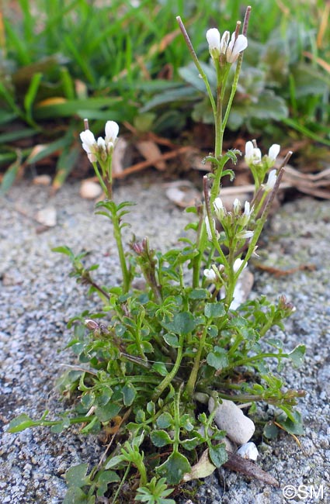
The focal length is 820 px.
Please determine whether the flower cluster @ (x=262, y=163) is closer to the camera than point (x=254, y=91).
yes
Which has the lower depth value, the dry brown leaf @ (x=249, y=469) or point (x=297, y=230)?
It's the dry brown leaf @ (x=249, y=469).
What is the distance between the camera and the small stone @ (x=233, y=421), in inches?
Maybe 6.4in.
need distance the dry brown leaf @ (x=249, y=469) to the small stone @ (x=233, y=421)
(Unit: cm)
About 1.0cm.
